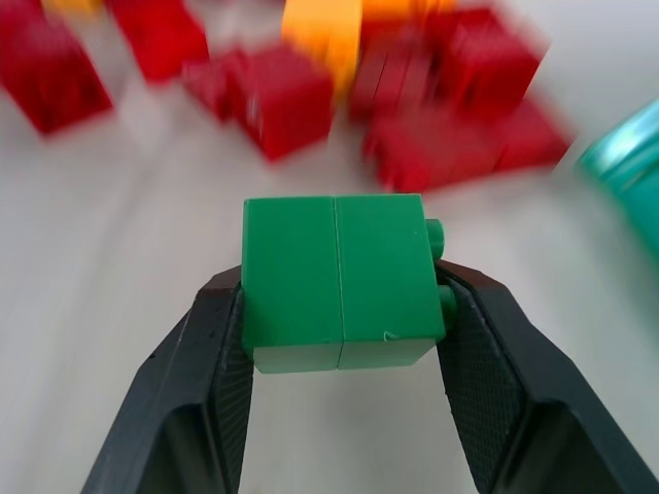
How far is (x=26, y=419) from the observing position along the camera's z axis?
0.109 metres

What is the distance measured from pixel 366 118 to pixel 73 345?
13.3 cm

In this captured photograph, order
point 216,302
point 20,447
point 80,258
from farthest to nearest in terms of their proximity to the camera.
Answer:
point 80,258 → point 20,447 → point 216,302

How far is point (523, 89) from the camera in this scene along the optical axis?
0.543 feet

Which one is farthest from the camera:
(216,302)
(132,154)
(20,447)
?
(132,154)

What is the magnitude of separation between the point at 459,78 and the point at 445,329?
0.387 ft

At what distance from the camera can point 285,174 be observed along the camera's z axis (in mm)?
159

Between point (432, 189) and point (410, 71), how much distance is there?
5.4 cm

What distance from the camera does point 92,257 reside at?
136 mm

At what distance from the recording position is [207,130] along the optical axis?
6.72 inches

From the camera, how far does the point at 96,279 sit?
0.432 ft

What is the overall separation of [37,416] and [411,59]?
0.597 ft

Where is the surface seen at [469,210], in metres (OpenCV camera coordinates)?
(0.054, -0.013, 0.151)

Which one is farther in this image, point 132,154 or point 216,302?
point 132,154

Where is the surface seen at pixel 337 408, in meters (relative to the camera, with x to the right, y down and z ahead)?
(0.003, 0.033, 0.082)

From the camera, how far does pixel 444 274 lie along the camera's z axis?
0.086m

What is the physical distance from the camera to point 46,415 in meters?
0.109

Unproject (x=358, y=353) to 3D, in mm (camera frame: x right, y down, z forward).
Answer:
(7, 22, 83)

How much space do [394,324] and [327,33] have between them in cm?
13.1

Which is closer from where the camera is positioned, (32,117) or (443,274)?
(443,274)

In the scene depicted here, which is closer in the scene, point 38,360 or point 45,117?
point 38,360

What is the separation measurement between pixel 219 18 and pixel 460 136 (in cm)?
14.4

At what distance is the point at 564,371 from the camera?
0.060 m
